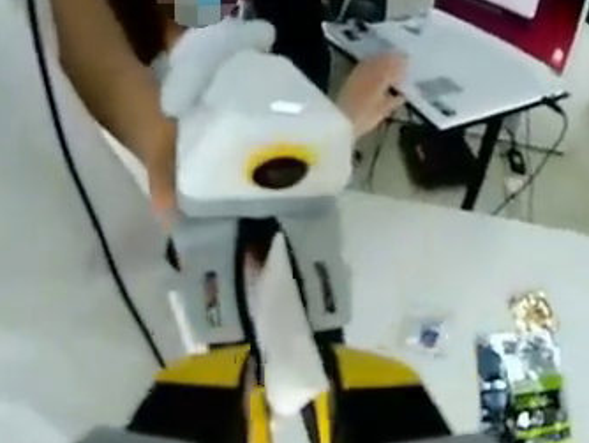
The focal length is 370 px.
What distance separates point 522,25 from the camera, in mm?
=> 452
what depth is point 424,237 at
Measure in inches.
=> 20.1
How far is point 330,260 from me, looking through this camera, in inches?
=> 7.2
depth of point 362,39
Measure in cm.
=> 57.3
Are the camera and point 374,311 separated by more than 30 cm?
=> yes
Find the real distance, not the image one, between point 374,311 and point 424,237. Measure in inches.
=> 5.7
